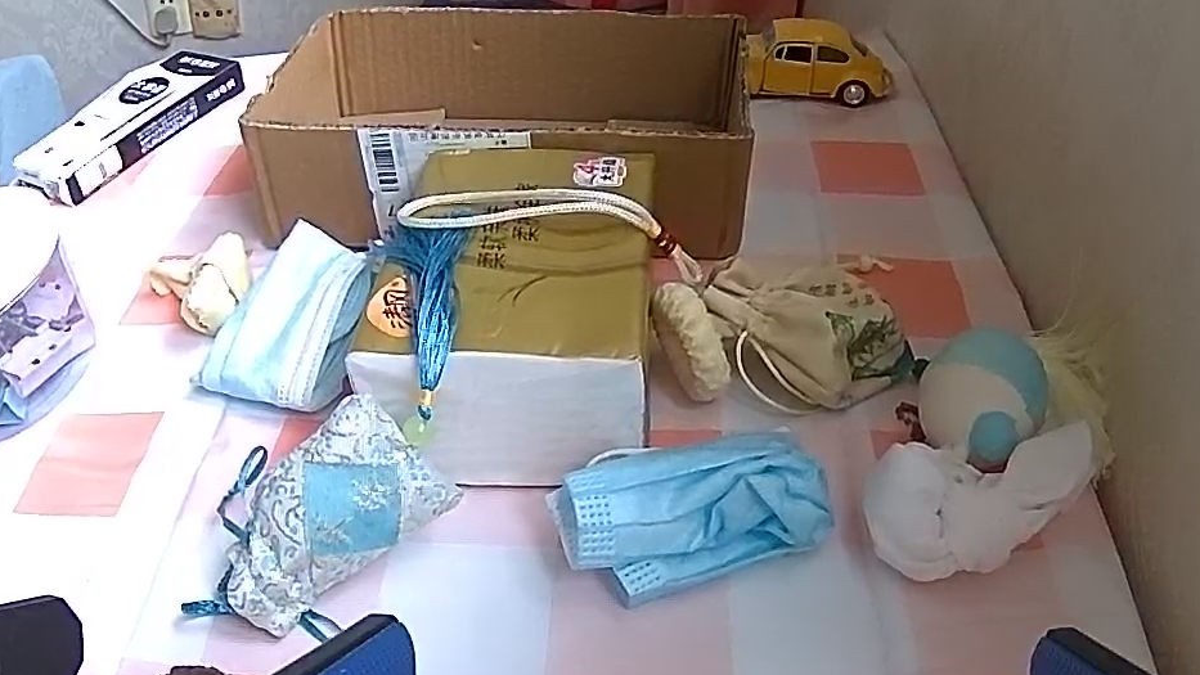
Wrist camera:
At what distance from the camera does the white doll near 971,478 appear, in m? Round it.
approx. 0.30 m
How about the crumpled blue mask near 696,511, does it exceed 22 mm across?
yes
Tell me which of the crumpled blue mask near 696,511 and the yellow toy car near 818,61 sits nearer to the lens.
the crumpled blue mask
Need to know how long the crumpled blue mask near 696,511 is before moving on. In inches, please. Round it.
approx. 3 in
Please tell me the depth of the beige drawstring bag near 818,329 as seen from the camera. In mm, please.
approx. 346 mm
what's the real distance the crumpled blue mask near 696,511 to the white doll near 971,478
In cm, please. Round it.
approx. 9 cm
